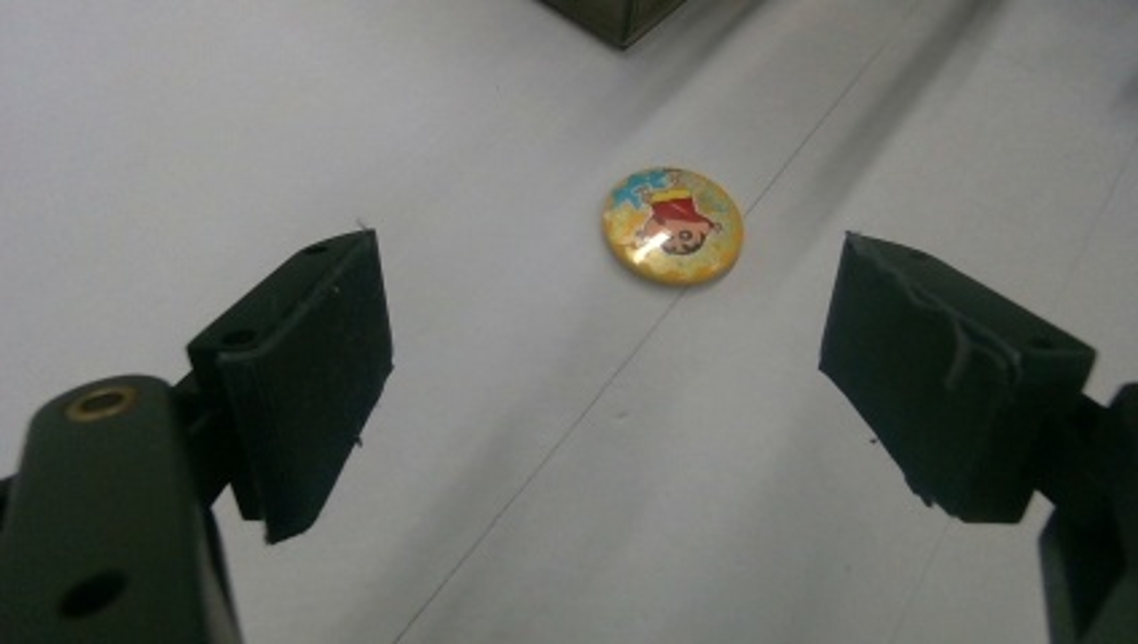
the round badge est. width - 4.3cm.
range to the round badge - 18.1cm.
